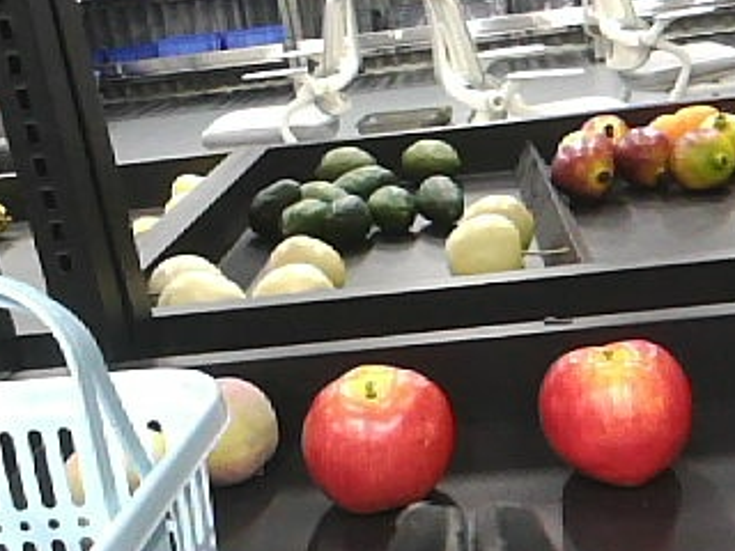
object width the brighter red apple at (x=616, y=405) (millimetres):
95
